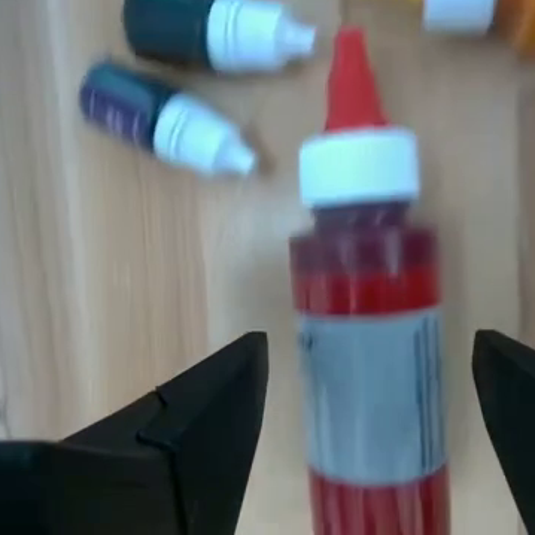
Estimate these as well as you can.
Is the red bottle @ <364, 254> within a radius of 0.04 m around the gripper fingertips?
yes

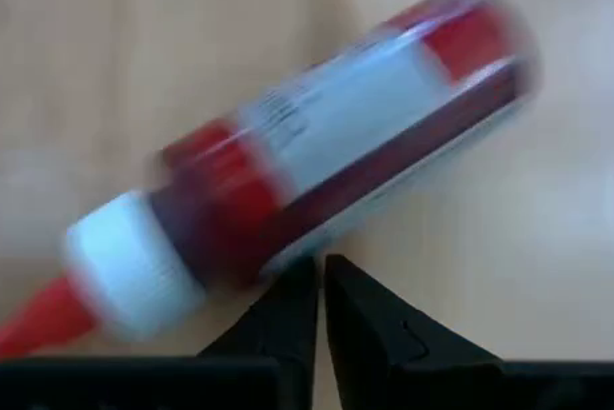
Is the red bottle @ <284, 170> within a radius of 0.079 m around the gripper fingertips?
yes

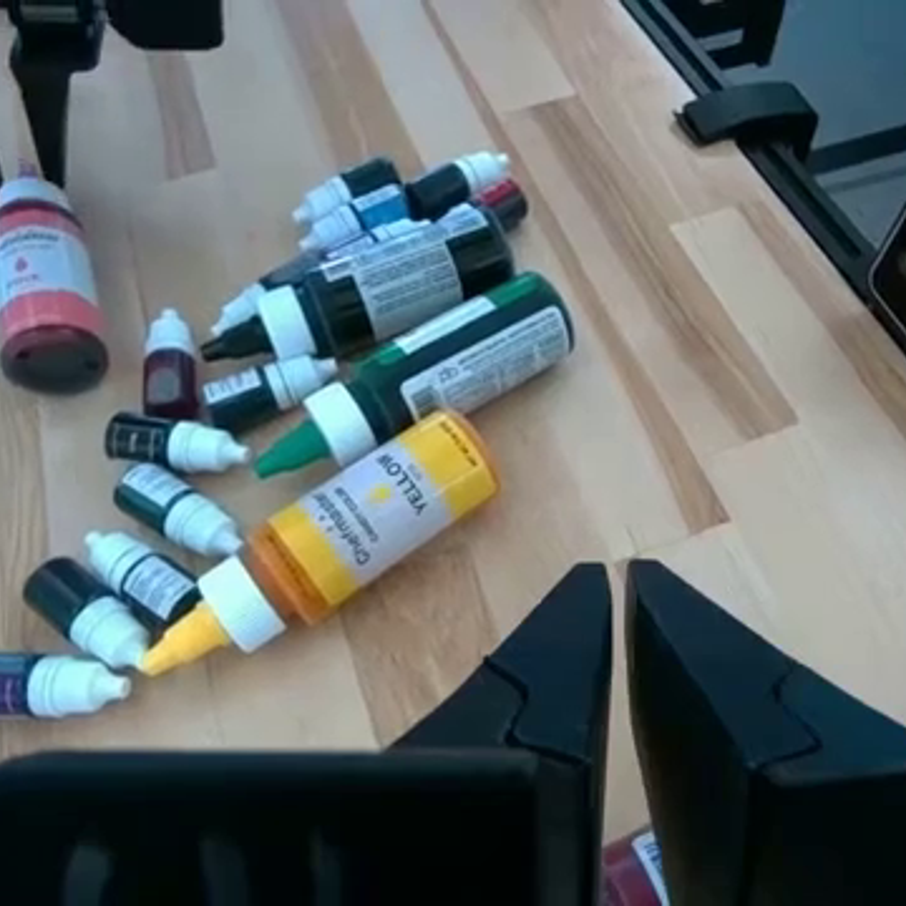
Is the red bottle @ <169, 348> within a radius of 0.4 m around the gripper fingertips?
yes

